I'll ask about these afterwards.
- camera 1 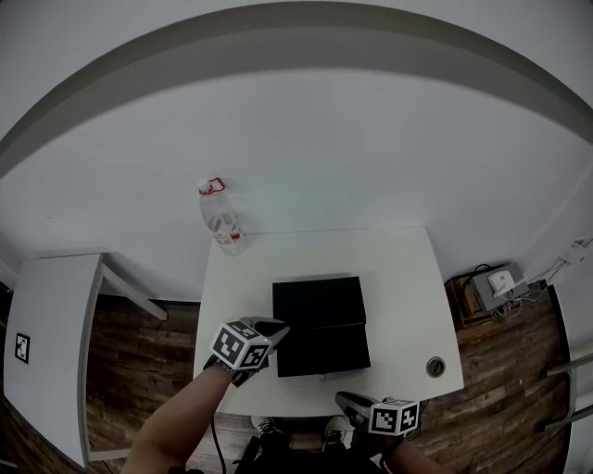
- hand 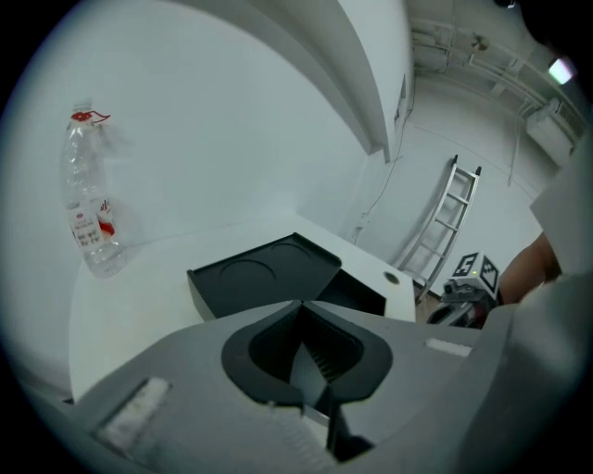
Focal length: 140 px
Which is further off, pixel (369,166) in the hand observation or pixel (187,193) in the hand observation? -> Pixel (369,166) in the hand observation is the farther one.
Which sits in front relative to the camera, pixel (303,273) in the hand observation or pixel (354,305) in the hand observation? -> Pixel (303,273) in the hand observation is the nearer one.
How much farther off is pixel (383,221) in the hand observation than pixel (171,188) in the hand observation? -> That's about 154.5 centimeters.
